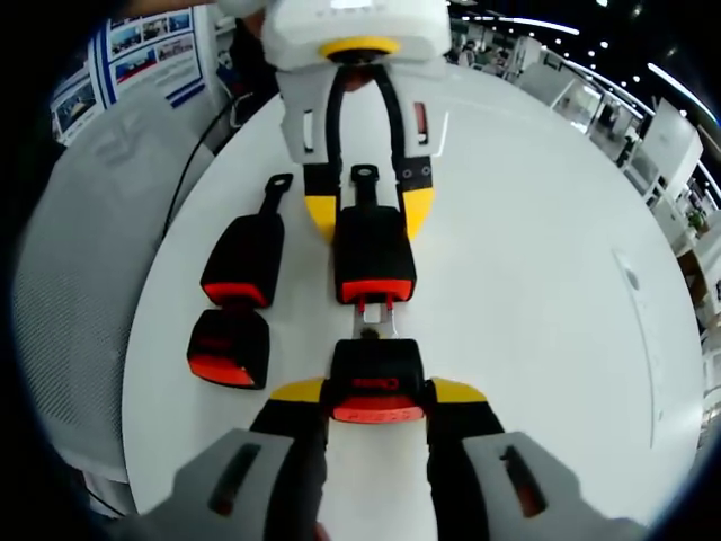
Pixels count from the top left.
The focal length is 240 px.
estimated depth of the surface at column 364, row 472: 104 mm
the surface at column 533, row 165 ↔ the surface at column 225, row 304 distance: 438 mm
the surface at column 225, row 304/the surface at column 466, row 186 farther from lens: the surface at column 466, row 186
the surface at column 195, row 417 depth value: 110 mm
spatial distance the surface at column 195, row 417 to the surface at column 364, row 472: 119 mm
